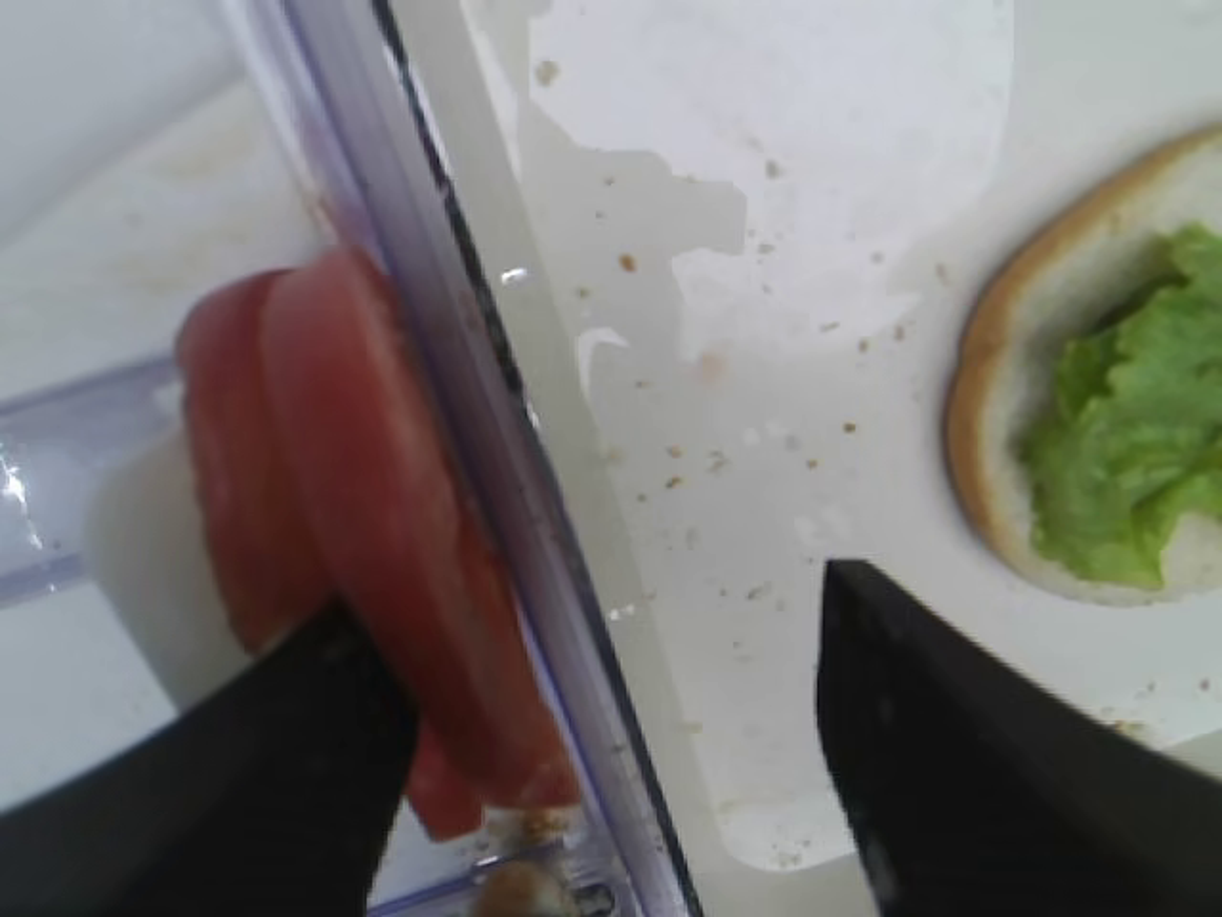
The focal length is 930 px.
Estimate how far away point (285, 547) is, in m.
0.109
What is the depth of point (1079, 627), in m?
0.209
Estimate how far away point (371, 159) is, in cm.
14.7
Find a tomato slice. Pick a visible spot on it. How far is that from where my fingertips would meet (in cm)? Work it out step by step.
Where the fingertips would meet: at (621, 629), depth: about 12.1 cm
Tomato slice: at (401, 545), depth: about 10.5 cm
Forward = object depth - fingertip depth = 10.5 - 12.1 = -1.6 cm
Right of the fingertips: about -2.5 cm
Down from the fingertips: about -1.3 cm
Straight-line distance = sqrt(forward^2 + right^2 + down^2) = sqrt((-1.6)^2 + (-2.5)^2 + (-1.3)^2) = 3.2 cm
